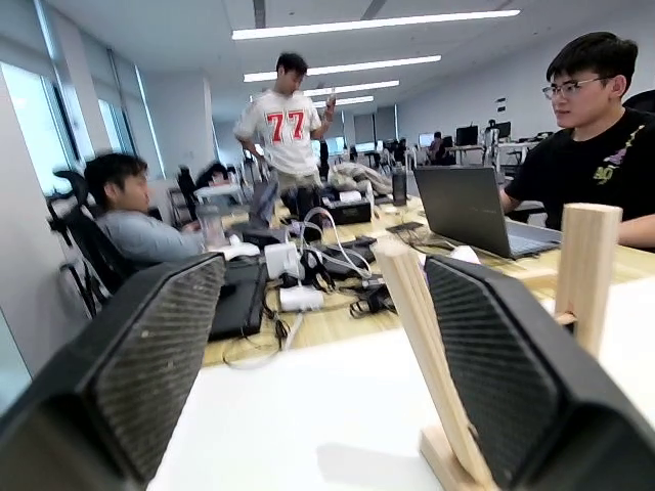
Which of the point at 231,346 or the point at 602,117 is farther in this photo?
the point at 602,117

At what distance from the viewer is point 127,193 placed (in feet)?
3.641

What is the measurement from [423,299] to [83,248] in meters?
1.178

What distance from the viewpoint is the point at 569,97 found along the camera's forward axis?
0.916m

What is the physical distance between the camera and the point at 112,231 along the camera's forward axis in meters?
1.036

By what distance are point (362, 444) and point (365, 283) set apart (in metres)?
0.420

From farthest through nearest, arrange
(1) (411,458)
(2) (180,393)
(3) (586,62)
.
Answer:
(3) (586,62)
(1) (411,458)
(2) (180,393)

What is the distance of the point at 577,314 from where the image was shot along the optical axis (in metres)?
0.266

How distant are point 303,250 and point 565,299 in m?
0.553

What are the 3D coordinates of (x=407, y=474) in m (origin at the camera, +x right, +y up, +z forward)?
(0.081, -0.220, 0.310)

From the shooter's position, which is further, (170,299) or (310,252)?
(310,252)

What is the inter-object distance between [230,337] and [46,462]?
1.964 feet

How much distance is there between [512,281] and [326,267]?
75.4 centimetres

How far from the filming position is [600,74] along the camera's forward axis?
2.811 feet

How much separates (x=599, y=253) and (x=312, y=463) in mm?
336

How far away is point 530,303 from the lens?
2.38 inches

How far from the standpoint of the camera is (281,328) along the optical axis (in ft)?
1.995

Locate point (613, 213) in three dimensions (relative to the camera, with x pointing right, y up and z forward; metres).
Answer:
(0.220, 0.031, 0.238)

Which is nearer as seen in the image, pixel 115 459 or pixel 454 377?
pixel 115 459

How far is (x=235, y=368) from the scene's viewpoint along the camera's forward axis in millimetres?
513

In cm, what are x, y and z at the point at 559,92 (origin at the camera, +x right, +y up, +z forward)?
(69.9, 48.5, 93.1)

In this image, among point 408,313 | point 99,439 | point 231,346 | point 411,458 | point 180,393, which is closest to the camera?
point 99,439

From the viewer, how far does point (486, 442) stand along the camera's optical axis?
0.213 ft
